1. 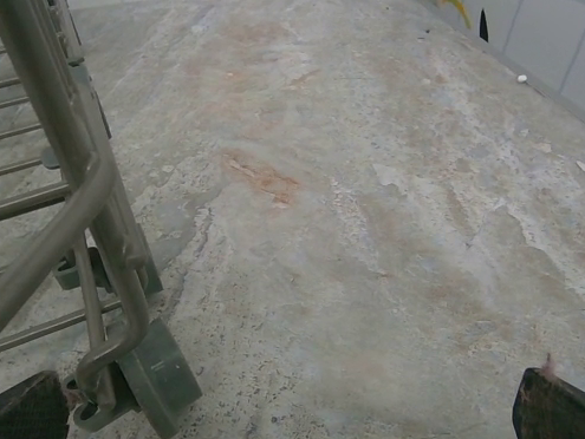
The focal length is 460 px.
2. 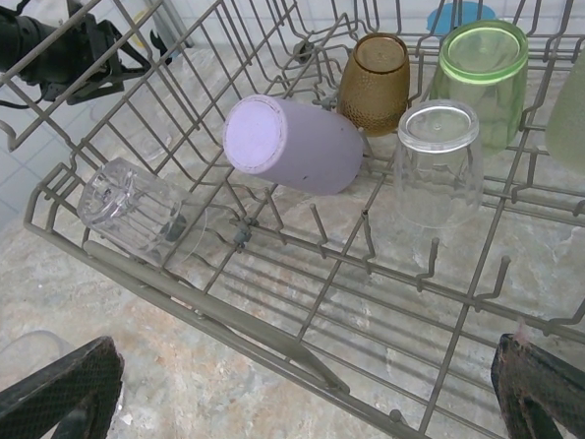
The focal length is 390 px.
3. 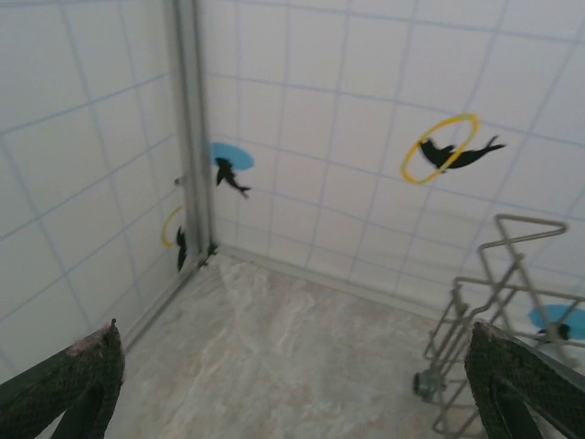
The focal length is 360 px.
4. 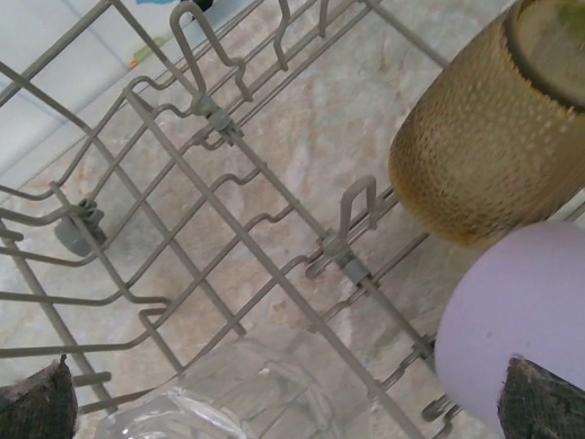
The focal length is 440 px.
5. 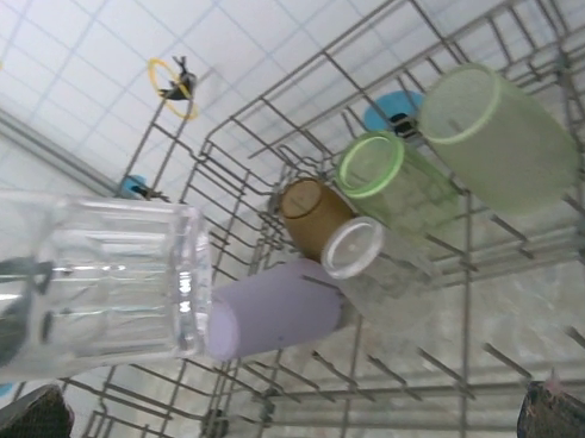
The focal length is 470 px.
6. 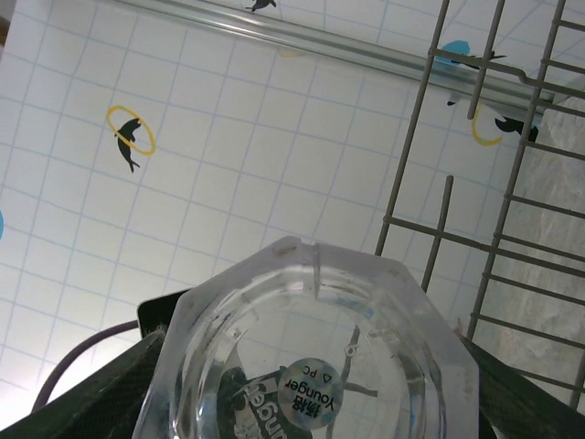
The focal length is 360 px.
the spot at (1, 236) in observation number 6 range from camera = 66.6 cm
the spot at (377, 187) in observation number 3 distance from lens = 48.9 cm
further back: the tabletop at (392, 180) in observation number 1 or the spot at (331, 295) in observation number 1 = the tabletop at (392, 180) in observation number 1
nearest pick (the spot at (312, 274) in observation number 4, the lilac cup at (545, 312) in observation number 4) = the lilac cup at (545, 312) in observation number 4
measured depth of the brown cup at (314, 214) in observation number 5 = 44.4 cm
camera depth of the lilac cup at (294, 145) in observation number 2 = 29.1 cm
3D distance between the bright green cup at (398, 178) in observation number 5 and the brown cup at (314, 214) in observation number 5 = 9.7 cm
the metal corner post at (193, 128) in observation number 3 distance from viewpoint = 50.1 cm
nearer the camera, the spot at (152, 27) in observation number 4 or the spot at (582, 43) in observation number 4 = the spot at (582, 43) in observation number 4
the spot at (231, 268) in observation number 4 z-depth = 27.5 cm
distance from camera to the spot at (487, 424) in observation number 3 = 8.5 cm
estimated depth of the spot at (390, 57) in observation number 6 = 59.1 cm
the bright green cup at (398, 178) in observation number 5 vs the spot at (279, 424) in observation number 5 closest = the bright green cup at (398, 178) in observation number 5
